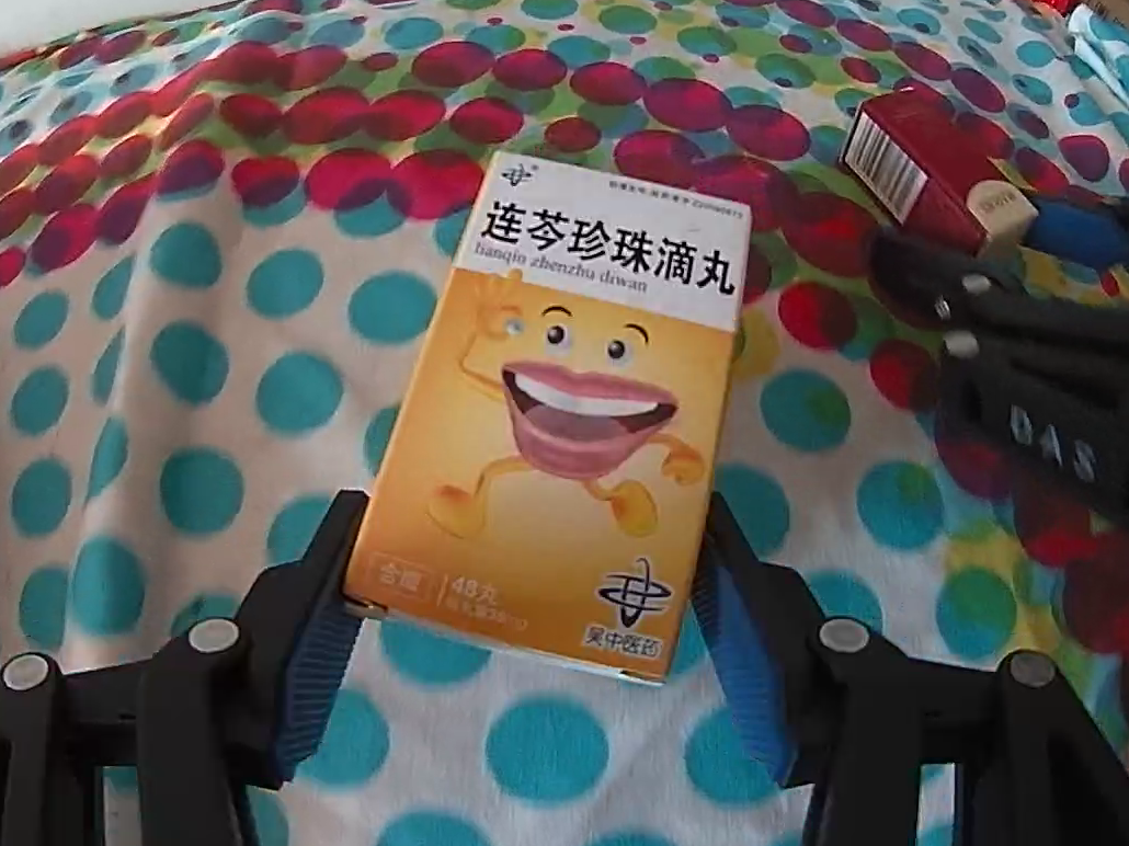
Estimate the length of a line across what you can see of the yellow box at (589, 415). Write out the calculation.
Physical size ≈ 5.0 cm
Edge pixels: (415, 371), (715, 448)
Size in pixels = √((715 − 415)² + (448 − 371)²) = 310 px
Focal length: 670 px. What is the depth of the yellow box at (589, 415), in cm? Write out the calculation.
Distance from the camera = focal length × physical size / size in pixels = 670 × 5.0 / 310 = 10.8 cm
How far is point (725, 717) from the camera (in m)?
0.119
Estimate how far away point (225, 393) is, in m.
0.167
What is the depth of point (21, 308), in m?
0.186
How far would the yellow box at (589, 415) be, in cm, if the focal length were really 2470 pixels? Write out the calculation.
Distance from the camera = focal length × physical size / size in pixels = 2470 × 5.0 / 310 = 39.8 cm
